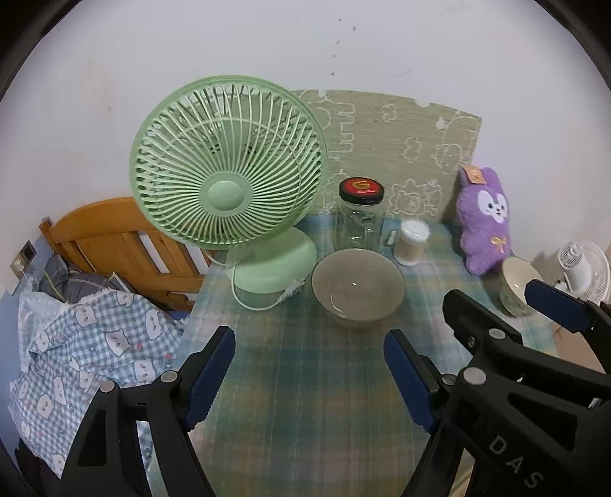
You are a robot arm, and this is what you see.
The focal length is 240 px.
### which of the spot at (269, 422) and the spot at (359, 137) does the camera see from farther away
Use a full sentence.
Of the two, the spot at (269, 422) and the spot at (359, 137), the farther is the spot at (359, 137).

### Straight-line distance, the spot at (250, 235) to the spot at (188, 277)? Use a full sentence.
From the spot at (250, 235) to the spot at (188, 277) it is 50 cm.

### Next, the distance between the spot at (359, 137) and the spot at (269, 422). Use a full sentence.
The 3D distance between the spot at (359, 137) and the spot at (269, 422) comes to 47 cm.

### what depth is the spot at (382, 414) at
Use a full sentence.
From the viewpoint of this photo, the spot at (382, 414) is 24 cm away.

